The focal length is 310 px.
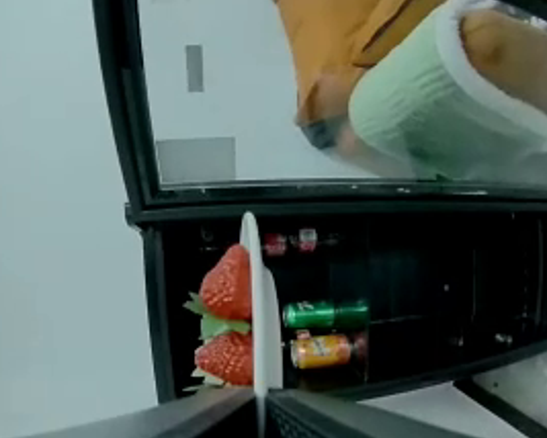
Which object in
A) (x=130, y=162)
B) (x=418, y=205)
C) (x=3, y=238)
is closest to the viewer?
(x=130, y=162)

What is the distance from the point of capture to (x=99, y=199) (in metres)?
0.981

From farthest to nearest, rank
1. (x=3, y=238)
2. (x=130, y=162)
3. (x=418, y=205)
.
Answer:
1. (x=3, y=238)
2. (x=418, y=205)
3. (x=130, y=162)

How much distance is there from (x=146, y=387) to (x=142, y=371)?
65 millimetres

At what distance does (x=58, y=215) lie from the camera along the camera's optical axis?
0.959 meters

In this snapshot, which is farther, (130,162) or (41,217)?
(41,217)

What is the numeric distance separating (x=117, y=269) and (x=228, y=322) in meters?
0.980

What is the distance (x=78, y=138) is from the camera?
3.224 ft

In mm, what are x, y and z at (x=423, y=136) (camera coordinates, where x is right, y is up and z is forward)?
(328, 186, 641)

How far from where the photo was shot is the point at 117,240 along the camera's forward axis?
3.221 ft

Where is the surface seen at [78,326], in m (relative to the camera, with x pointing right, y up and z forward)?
(-0.691, -0.373, 0.946)

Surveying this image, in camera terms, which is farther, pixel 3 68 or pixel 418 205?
pixel 3 68

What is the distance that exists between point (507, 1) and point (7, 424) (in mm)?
1921

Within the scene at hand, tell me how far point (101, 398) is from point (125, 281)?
46.3cm

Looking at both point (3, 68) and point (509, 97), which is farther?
point (3, 68)

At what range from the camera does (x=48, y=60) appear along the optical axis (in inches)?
38.45

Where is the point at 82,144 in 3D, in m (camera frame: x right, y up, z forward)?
(-0.669, 0.274, 0.983)

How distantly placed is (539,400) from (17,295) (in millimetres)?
1858

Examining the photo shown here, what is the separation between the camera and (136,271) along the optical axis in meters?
0.984

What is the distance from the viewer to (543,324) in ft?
2.195

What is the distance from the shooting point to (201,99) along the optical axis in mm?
406

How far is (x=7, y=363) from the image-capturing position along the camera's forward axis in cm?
89.9

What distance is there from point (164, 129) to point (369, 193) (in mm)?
330
